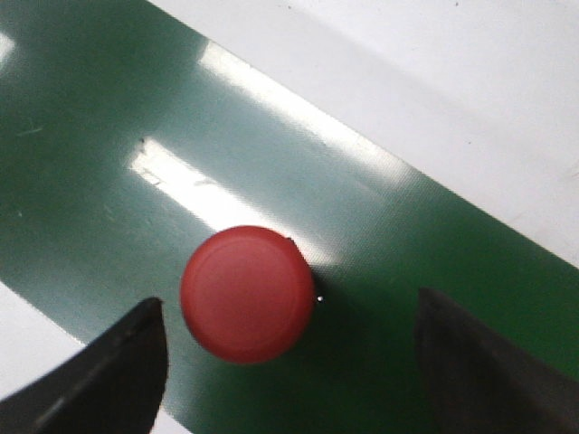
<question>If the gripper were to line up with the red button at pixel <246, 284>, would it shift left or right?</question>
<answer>Left</answer>
